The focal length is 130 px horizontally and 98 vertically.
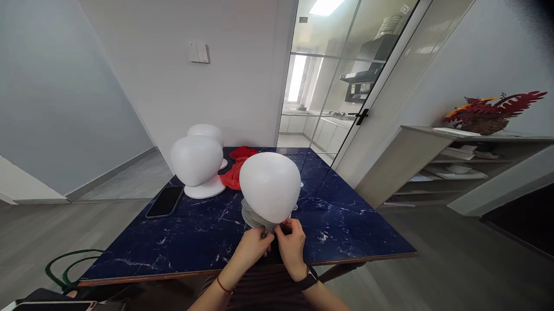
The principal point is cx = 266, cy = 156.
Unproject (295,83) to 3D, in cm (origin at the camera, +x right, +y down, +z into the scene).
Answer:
(67.1, -223.6, 309.2)

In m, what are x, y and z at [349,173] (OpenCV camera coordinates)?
(0.894, 0.256, 1.444)

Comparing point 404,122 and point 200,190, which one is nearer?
point 200,190

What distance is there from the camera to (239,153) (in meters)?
0.82

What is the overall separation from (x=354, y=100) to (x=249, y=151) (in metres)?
3.44

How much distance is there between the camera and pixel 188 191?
52.1 centimetres

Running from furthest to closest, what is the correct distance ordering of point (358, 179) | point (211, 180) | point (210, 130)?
point (358, 179) > point (210, 130) > point (211, 180)

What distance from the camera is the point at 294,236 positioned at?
12.89 inches

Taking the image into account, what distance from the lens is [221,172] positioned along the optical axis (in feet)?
2.21

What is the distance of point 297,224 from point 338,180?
41.1cm

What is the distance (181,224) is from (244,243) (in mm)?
245

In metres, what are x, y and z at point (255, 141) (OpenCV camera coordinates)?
(-0.076, -0.135, 0.928)

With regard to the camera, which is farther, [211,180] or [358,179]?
[358,179]

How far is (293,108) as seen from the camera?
127.88 inches

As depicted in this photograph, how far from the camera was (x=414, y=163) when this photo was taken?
1.01 meters

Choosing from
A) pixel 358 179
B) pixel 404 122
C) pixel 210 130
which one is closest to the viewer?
pixel 210 130

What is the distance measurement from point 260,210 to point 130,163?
2.68 meters

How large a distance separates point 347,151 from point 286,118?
2038mm

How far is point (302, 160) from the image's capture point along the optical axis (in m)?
0.81

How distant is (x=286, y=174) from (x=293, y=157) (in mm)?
549

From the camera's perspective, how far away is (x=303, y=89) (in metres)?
3.05

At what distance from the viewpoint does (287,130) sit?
3284mm
